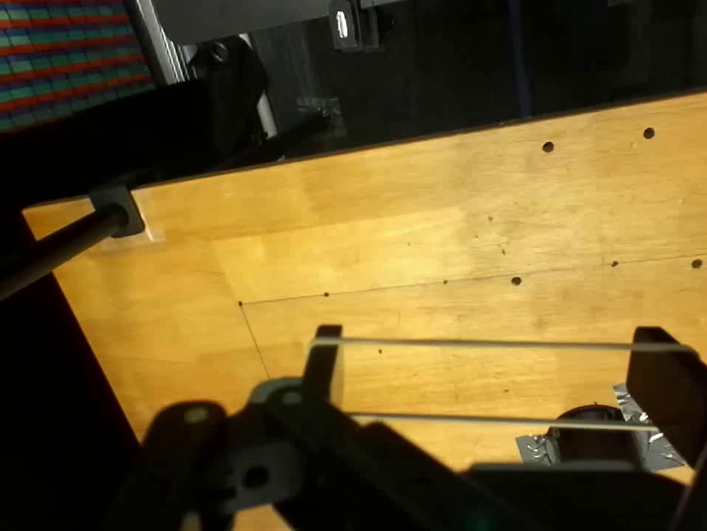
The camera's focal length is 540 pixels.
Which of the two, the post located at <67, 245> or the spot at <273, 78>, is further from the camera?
The spot at <273, 78>.
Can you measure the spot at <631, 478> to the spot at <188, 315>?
23.5 inches.
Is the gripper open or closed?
It is open
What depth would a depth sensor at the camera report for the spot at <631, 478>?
3.6 inches.
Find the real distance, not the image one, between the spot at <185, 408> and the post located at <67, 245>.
19.0 inches.
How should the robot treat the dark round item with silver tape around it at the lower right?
Avoid pulling on the tape
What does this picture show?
A black gripper is above a light wooden tabletop with dark holes and thin lines on it, with a dark round item and silver tape at the lower right.
